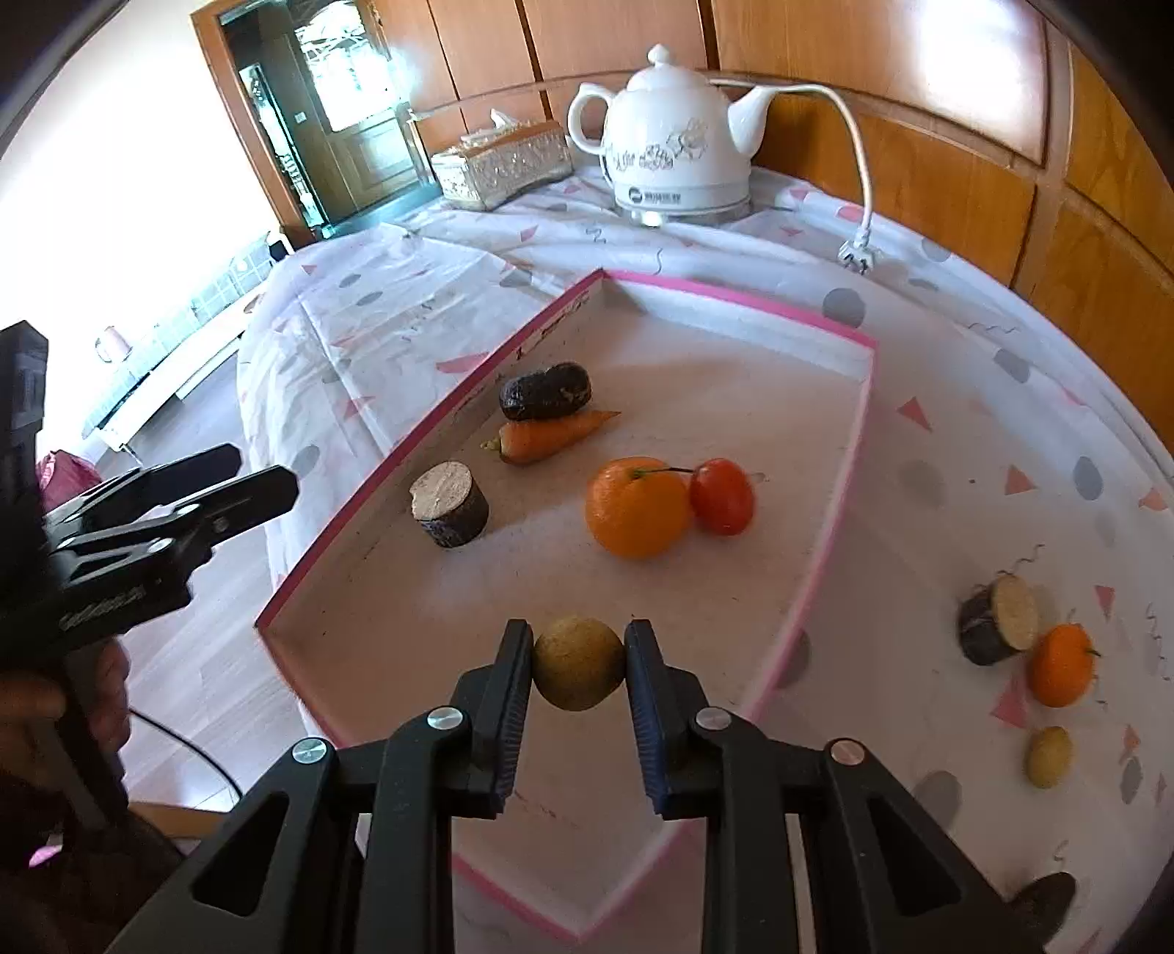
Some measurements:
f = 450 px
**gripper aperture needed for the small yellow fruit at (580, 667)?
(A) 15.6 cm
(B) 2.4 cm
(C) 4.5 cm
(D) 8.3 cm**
B

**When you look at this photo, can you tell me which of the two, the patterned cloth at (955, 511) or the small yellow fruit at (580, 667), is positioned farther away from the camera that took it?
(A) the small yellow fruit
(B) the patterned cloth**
B

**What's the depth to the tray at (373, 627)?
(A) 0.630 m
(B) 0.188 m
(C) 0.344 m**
B

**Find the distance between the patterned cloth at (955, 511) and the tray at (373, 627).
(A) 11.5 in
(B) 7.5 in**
A

